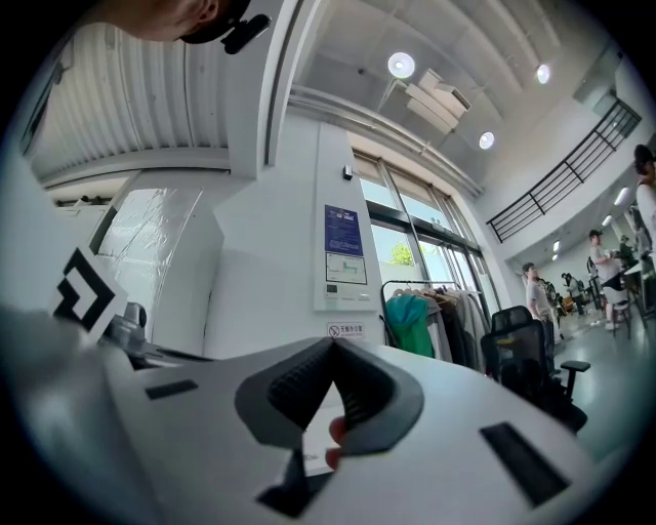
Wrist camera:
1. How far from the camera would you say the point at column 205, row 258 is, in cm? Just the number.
58.0
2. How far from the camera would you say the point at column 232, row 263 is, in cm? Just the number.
81.3
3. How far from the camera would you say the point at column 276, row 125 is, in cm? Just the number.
100.4
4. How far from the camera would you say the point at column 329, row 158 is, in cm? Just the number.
169.5
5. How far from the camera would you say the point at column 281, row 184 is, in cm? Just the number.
123.3
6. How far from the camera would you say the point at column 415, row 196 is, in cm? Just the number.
325.4
